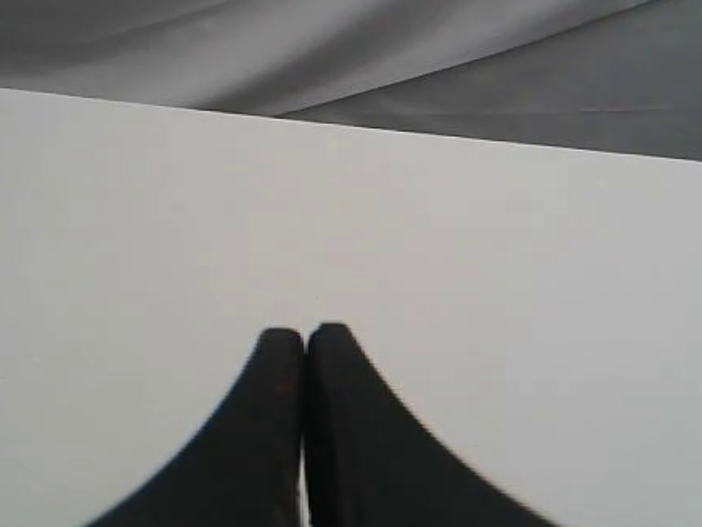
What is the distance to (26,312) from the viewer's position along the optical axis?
1.475ft

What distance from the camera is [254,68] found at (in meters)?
1.13

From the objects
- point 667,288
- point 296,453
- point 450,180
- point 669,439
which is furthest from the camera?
point 450,180

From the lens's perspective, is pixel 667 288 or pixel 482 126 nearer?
pixel 667 288

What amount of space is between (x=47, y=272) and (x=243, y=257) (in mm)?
122

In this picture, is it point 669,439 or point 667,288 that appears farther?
point 667,288

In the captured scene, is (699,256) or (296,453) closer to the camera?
(296,453)

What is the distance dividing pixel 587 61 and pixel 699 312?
2.544 feet

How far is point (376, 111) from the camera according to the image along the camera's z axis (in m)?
1.19

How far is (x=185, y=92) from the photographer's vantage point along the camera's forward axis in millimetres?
1147

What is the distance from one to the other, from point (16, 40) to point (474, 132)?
68.7cm

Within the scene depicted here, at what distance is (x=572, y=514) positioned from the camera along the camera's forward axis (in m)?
0.35

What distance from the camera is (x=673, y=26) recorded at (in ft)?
3.71

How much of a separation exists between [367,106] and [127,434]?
882 mm

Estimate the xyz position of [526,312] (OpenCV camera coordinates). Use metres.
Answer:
(0.098, 0.027, 0.459)

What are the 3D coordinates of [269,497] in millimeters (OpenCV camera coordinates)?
(-7, 21, 72)

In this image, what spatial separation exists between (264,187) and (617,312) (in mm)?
253

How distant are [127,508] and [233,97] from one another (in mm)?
1128

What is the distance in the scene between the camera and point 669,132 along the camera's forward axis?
4.021 feet

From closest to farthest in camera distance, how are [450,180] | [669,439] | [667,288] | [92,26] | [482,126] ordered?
[669,439] < [667,288] < [450,180] < [92,26] < [482,126]

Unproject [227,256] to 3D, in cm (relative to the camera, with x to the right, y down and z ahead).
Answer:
(-7.9, -0.4, 49.9)

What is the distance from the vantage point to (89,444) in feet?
1.22

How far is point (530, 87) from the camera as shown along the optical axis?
1.18 m
